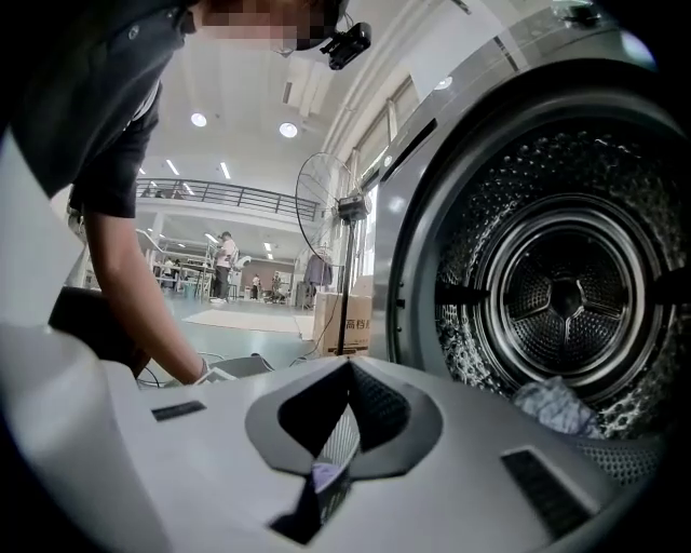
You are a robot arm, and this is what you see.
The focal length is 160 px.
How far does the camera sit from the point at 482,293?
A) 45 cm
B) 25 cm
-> A) 45 cm
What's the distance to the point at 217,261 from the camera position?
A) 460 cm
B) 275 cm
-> B) 275 cm
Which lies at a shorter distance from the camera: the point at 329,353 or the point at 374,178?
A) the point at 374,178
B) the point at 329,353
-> B) the point at 329,353
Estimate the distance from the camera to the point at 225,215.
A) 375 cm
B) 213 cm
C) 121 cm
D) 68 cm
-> A) 375 cm
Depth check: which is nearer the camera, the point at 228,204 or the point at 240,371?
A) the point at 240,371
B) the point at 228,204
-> A) the point at 240,371
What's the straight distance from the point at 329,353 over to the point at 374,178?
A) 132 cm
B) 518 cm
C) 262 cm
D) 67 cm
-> C) 262 cm
